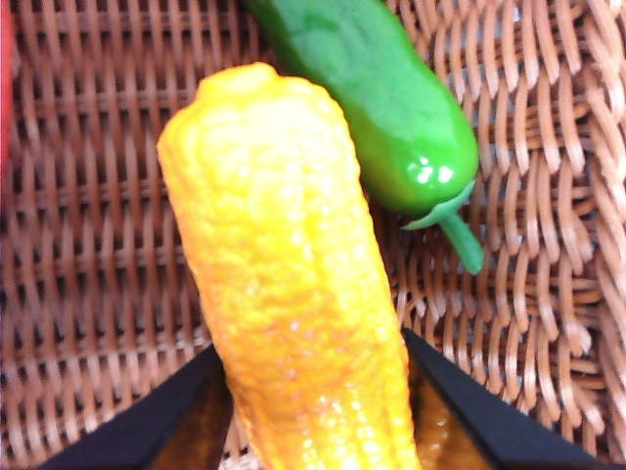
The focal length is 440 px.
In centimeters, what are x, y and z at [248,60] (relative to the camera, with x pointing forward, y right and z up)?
(13.3, -2.1, 5.2)

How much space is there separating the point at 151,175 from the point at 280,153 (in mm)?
66

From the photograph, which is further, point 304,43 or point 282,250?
point 304,43

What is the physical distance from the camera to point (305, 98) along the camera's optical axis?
0.085m

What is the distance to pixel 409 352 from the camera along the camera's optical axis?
105mm

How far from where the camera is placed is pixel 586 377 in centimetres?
11.5

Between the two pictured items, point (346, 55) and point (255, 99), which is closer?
point (255, 99)

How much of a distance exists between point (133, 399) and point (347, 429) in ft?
0.266

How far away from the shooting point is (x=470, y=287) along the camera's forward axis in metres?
0.135

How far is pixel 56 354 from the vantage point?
0.427 ft

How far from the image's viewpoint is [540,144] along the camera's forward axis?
0.115 meters

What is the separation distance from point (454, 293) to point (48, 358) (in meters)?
0.123

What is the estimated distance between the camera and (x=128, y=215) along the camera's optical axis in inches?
5.22

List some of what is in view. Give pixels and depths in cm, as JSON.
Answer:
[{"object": "pepper", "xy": [391, 107], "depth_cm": 11.0}]

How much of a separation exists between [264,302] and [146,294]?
2.63 inches

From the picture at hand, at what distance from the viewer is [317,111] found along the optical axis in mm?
85

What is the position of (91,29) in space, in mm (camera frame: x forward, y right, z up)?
(124, -63, 57)
